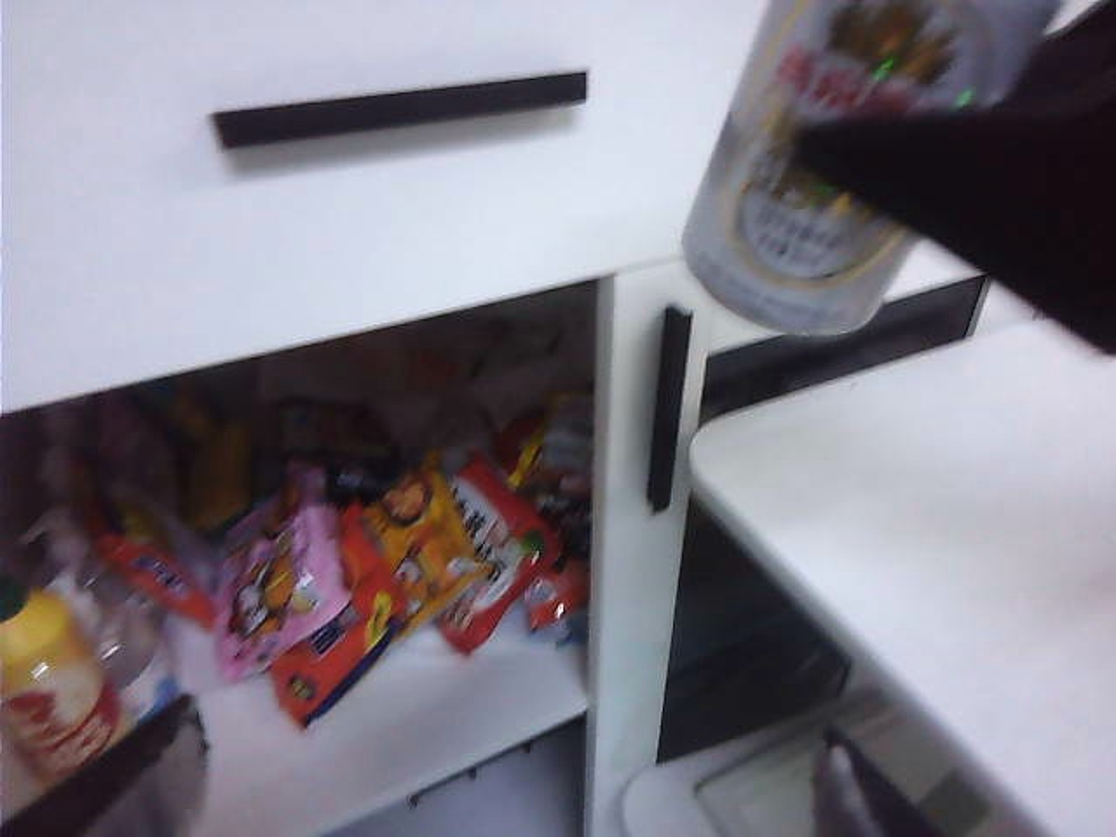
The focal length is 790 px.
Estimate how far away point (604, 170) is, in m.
0.373
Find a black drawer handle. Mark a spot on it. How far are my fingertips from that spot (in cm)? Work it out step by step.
Where the fingertips would meet: at (495, 737), depth ≈ 9.5 cm
Black drawer handle: at (300, 121), depth ≈ 28.8 cm
Ahead = object depth - fingertip depth = 28.8 - 9.5 = 19.3 cm
Right of the fingertips ≈ -8.9 cm
Down from the fingertips ≈ -14.6 cm
Straight-line distance = sqrt(ahead^2 + right^2 + down^2) = sqrt(19.3^2 + (-8.9)^2 + (-14.6)^2) = 25.8 cm
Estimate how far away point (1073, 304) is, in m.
0.167
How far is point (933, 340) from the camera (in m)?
0.585
